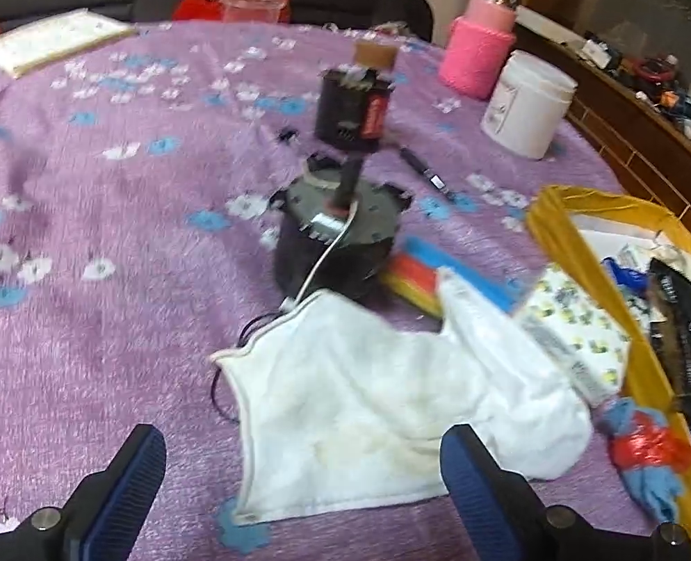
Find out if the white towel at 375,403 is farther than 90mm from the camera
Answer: Yes
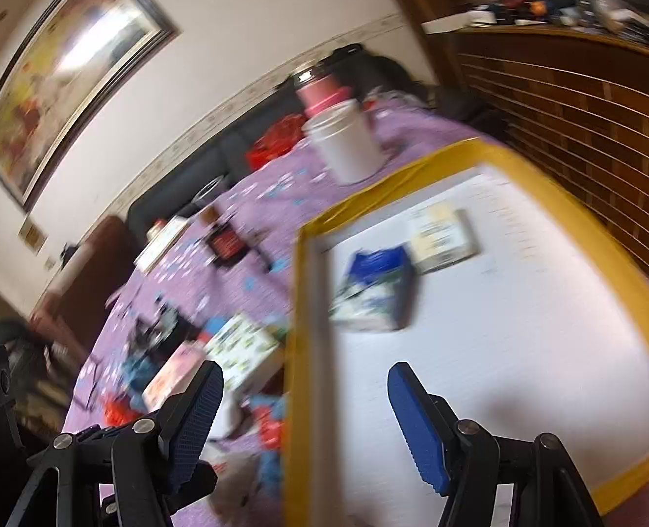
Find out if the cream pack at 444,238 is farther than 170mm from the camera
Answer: Yes
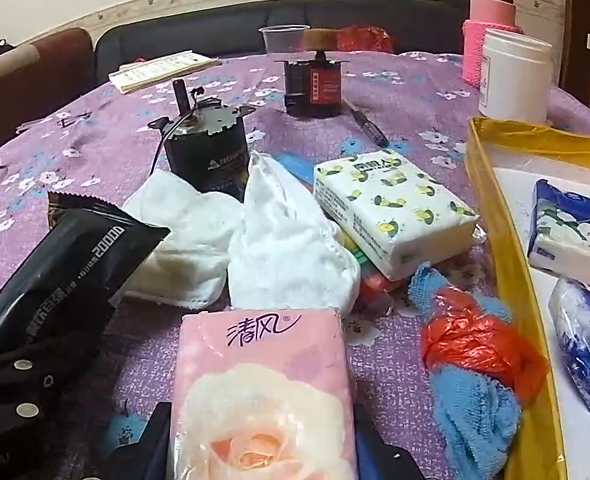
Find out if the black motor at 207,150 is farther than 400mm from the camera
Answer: No
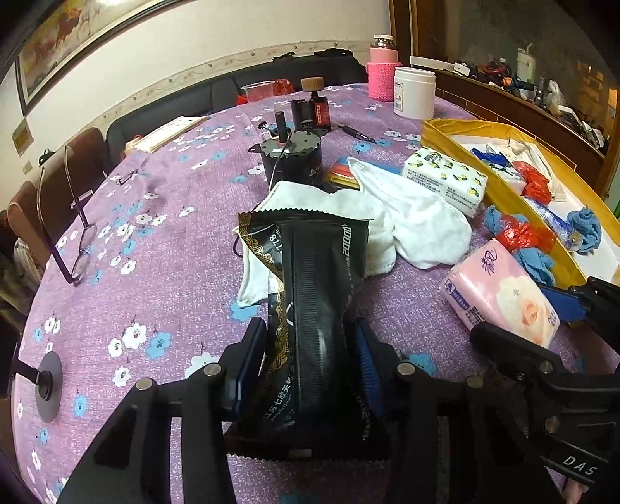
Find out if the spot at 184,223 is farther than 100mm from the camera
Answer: Yes
